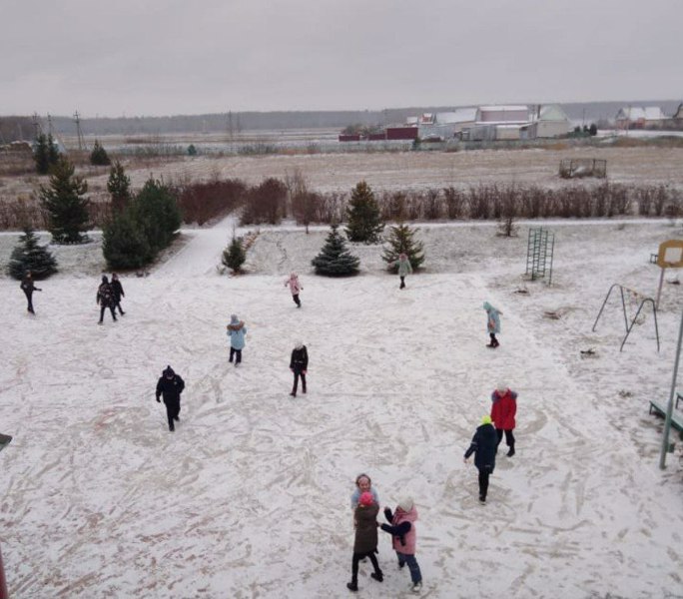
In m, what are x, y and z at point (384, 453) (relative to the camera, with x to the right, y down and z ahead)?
(0.72, 2.57, 9.48)

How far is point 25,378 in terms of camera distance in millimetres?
12570

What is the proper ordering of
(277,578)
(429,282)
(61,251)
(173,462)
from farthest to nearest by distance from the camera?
(61,251), (429,282), (173,462), (277,578)

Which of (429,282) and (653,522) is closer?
(653,522)

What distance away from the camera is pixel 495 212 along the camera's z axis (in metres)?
30.4

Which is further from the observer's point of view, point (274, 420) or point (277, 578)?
point (274, 420)

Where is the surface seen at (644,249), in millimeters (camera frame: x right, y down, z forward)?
(12565, -2091, 23578)

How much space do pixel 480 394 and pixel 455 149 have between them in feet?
215

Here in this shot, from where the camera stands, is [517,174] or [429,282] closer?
[429,282]

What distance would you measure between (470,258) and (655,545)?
16730 millimetres

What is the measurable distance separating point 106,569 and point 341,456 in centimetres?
380

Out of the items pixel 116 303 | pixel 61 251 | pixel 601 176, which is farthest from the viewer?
pixel 601 176

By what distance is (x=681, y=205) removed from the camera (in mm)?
30906

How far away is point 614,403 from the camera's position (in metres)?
10.8

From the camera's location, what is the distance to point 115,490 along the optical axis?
873 centimetres

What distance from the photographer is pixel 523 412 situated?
10609 mm

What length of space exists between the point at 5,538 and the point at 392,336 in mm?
9294

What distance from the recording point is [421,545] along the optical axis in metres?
7.42

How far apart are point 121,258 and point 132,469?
48.3 ft

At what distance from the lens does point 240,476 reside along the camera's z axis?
8.98 meters

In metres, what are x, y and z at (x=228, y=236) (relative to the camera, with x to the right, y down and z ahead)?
(-5.66, -3.17, 28.41)

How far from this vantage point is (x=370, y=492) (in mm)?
6461

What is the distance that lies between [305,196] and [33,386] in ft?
68.1
